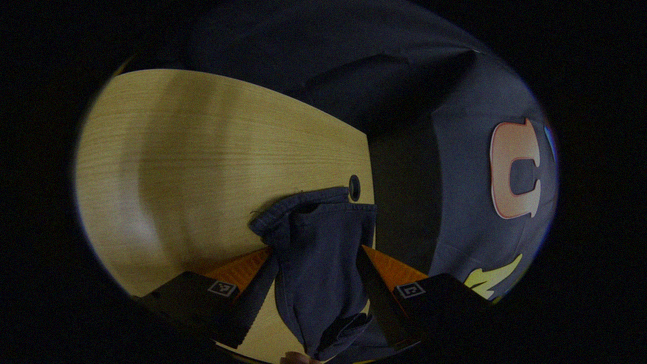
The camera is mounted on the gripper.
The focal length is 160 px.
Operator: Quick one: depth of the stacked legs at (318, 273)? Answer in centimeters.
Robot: around 18.0 cm
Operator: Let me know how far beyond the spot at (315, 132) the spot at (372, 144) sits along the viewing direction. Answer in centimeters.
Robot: around 19.9 cm
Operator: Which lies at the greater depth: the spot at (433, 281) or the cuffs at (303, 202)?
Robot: the cuffs at (303, 202)
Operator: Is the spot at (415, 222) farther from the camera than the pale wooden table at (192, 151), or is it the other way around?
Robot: the spot at (415, 222)
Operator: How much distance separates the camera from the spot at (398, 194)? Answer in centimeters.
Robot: around 37.3 cm
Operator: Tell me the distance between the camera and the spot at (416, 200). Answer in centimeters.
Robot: around 34.0 cm
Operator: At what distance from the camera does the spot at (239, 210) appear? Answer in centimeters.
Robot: around 12.0 cm
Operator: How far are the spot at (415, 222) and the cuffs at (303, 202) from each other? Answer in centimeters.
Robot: around 32.1 cm
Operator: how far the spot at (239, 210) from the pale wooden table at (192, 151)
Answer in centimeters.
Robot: around 6.6 cm
